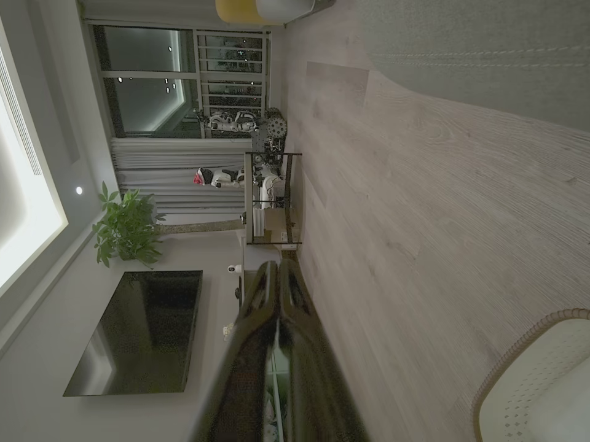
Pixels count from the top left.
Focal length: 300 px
Operator: Do you think the spot at pixel (59,333) or the spot at pixel (361,74) is closer to the camera?
Robot: the spot at pixel (361,74)
Operator: In terms of distance to the camera, which is greater: the spot at pixel (145,309) or the spot at pixel (424,107)?
Robot: the spot at pixel (145,309)
Operator: the spot at pixel (298,244) or the spot at pixel (78,166) nearer to camera
Robot: the spot at pixel (298,244)
